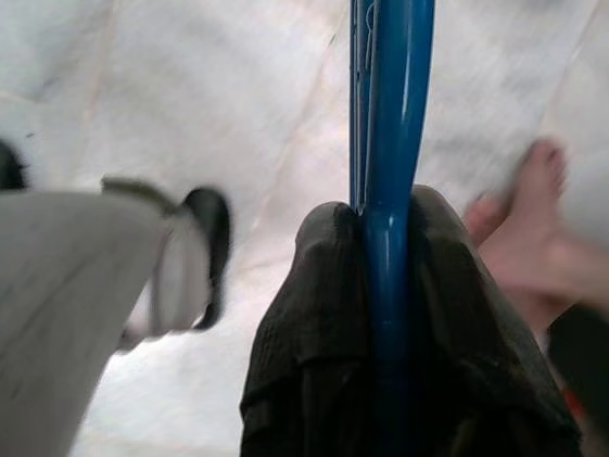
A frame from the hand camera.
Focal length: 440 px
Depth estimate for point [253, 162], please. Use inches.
23.0 in
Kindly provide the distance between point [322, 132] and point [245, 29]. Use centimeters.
16.0 cm
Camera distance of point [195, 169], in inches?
22.9 in
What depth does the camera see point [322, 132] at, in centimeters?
58.3 cm
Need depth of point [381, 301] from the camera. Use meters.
0.068 m
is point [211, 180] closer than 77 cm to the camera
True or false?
true
